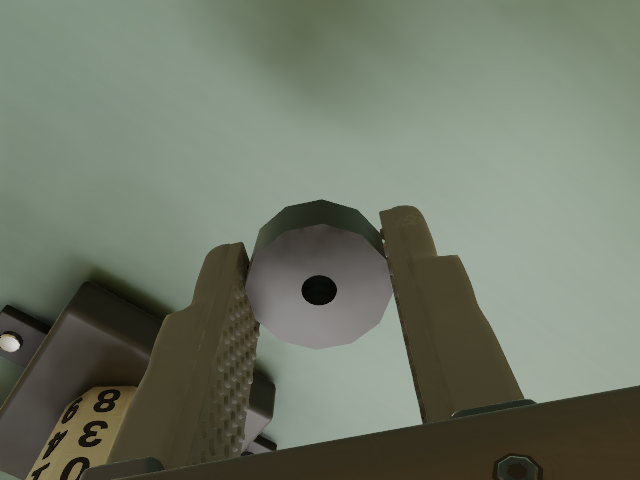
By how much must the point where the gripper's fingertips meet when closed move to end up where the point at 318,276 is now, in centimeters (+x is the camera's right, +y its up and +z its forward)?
(0.0, -0.5, 0.0)

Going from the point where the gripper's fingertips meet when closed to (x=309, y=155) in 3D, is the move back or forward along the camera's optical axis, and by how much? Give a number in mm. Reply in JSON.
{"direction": "forward", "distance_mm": 68}

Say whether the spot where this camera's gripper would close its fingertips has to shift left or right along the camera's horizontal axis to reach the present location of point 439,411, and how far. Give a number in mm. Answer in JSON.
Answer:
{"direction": "right", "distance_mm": 18}

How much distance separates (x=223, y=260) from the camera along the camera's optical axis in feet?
0.461

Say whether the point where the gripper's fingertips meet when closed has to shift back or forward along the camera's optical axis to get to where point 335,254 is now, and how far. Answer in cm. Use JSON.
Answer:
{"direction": "back", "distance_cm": 1.9}

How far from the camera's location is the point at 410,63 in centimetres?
20.5

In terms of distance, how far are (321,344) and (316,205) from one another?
3.6cm

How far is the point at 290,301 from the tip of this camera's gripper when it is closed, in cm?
1.8

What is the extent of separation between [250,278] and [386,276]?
3.3cm

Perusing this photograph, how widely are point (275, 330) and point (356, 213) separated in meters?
0.036

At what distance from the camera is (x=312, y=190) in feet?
0.745

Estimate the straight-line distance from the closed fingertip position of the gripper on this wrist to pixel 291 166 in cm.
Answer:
7.8

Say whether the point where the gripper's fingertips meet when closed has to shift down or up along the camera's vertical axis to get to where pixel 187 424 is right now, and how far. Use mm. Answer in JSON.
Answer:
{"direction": "down", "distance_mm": 25}

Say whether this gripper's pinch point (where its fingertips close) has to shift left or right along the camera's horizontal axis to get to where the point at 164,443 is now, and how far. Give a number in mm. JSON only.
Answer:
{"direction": "left", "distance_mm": 24}

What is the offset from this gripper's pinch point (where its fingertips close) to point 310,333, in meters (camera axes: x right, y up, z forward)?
(-0.002, -0.019, -0.008)

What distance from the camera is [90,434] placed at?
0.216 m

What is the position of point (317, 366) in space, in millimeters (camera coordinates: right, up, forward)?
(-1, -59, 267)

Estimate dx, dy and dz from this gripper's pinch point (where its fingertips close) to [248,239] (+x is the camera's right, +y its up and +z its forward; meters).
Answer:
(-0.029, 0.005, 0.084)

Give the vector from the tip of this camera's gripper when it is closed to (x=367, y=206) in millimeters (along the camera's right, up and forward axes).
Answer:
(20, 18, 78)

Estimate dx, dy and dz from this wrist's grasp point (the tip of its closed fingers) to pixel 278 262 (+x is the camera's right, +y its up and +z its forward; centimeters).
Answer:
(-0.9, -0.1, -1.8)
